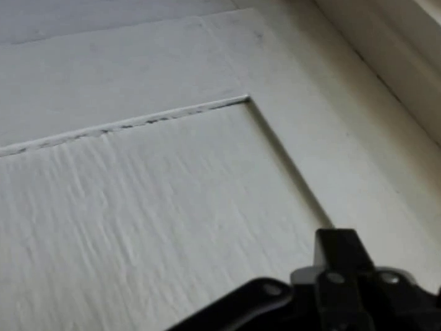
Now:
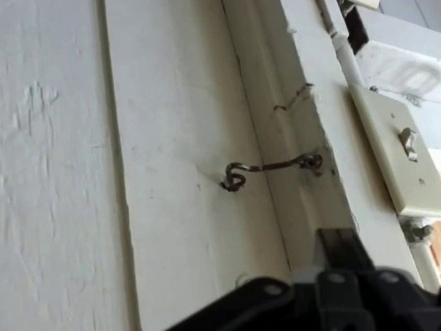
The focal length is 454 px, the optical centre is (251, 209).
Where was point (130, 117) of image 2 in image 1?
hidden
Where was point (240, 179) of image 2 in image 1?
out of view
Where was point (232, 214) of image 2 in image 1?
out of view
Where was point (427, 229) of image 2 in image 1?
out of view
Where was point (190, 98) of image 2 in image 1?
[436, 240]
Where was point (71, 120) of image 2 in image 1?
out of view
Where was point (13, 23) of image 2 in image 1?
[228, 250]
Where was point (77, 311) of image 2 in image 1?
out of view
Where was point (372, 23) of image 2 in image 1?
out of view
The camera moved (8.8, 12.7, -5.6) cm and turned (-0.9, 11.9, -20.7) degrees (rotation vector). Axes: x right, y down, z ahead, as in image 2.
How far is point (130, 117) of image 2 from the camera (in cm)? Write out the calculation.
Same point in image 1: hidden, so can't triangulate
Depth ≈ 30.7 cm
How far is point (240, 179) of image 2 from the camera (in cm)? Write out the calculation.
Same point in image 1: out of view, so can't triangulate
Depth ≈ 32.3 cm
